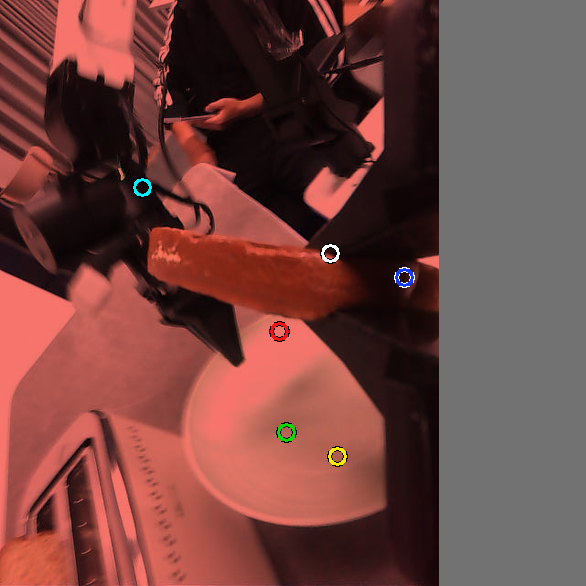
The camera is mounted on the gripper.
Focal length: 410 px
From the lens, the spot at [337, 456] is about 31 cm away.
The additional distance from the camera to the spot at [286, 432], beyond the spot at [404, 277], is 24 cm.
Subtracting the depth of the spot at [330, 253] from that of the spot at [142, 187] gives 23 cm.
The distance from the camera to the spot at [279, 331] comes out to 37 cm.
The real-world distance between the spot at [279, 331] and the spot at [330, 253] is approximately 27 cm.
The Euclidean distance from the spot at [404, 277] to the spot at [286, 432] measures 27 cm.
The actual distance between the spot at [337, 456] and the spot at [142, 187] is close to 25 cm.
